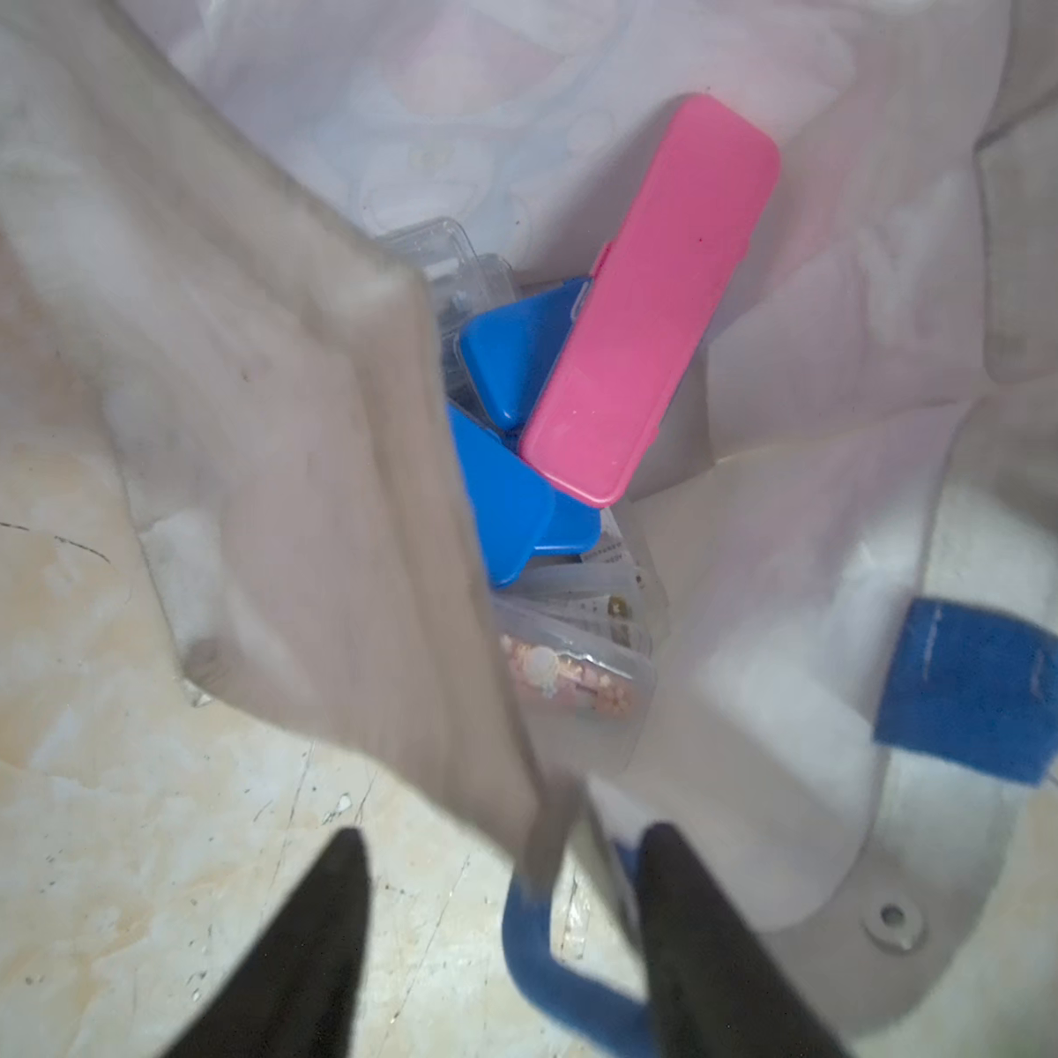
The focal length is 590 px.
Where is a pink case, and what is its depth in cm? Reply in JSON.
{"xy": [676, 251], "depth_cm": 23.6}
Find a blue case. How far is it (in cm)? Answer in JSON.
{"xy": [511, 339], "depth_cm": 25.7}
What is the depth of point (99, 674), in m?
0.257
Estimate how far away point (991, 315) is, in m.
0.150
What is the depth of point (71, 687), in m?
0.253
